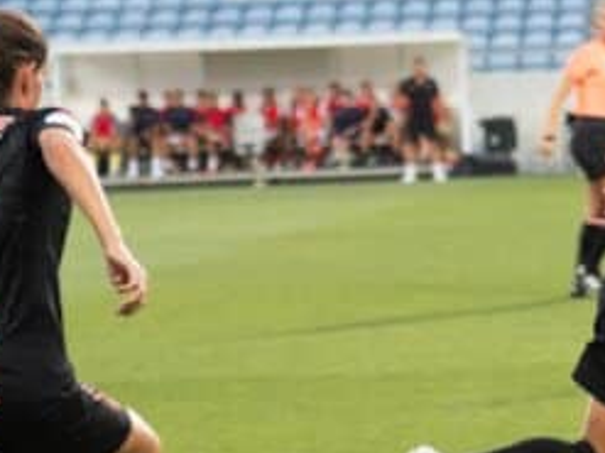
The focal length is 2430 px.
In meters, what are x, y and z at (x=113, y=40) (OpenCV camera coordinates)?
(-3.20, -3.16, 41.48)

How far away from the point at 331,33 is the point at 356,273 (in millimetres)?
20732

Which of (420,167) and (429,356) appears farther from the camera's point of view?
(420,167)

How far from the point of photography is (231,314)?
17.4m

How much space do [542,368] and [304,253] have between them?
30.8 feet

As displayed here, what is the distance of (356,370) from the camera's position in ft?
45.4

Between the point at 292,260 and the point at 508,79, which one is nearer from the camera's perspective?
the point at 292,260

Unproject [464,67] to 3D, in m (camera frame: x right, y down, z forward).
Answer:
(2.61, -2.56, 39.24)

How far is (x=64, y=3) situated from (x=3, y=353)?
38206 millimetres

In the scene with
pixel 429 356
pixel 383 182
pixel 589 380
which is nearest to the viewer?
pixel 589 380

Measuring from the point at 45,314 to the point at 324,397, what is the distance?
685 centimetres

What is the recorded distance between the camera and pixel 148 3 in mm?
43281

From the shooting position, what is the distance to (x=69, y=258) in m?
23.1

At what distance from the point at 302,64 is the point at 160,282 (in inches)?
832

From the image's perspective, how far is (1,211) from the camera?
593 centimetres

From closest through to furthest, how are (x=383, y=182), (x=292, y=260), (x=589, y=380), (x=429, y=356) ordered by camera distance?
(x=589, y=380) < (x=429, y=356) < (x=292, y=260) < (x=383, y=182)

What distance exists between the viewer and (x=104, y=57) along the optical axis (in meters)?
41.8

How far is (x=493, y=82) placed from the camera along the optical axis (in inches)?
1580

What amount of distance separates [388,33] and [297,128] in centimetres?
216

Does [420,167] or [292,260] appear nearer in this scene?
[292,260]

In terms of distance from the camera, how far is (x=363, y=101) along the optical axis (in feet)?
129

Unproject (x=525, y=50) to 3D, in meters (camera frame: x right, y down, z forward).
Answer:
(3.70, -2.93, 40.45)

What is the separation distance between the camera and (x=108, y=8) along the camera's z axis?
4326 cm
